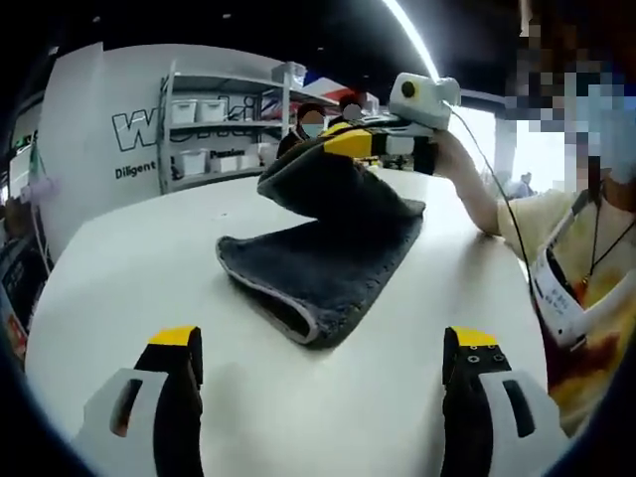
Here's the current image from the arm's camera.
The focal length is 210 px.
closer to camera (the point at (245, 304) vs the point at (261, 67)): point at (245, 304)
farther of the point at (245, 170) and the point at (235, 253): point at (245, 170)
closer one (the point at (402, 301), the point at (228, 159)): point at (402, 301)
3D distance between the point at (402, 301) and the point at (235, 253) (cm): 18.3
distance the point at (261, 67) to the point at (141, 244) (cm): 337.7
the point at (141, 244) range from camera (cm): 28.7
spatial distance the point at (245, 304) to the point at (228, 159) (cm): 231.0
